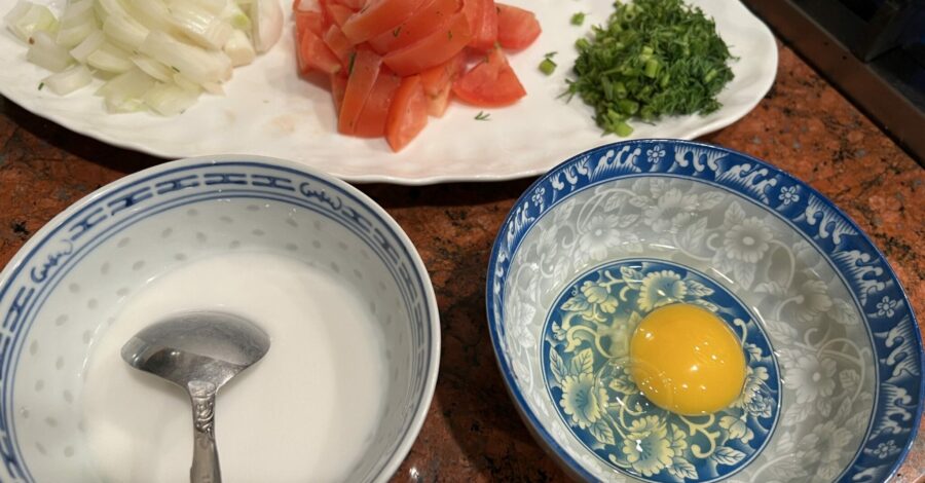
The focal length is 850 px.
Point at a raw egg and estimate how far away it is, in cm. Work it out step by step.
Pixel: (687, 360)
Opposite edges: (637, 327), (738, 395)
Size in the image = sqrt((738 - 637)**2 + (395 - 327)**2) = 122 px
Real size ~ 4.0 cm
Distance = focal length * real size / size in the image = 850 * 4.0 / 122 = 27.9 cm
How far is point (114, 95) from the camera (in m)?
0.34
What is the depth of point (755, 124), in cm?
37.1
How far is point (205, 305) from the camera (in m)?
0.26
